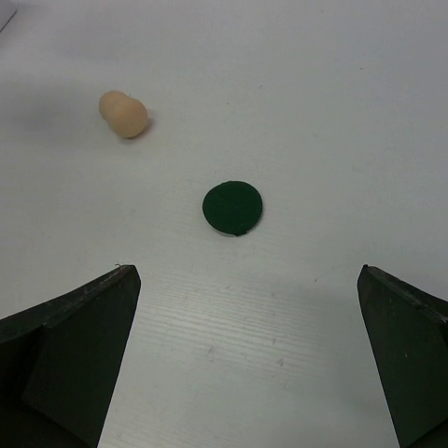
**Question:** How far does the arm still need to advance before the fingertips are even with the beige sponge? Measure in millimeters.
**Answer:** roughly 220 mm

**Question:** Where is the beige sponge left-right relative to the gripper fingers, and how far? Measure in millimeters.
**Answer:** 116 mm left

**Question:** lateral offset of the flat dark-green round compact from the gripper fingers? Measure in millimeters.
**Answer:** 12 mm left

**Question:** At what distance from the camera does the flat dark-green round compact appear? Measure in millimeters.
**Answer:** roughly 318 mm

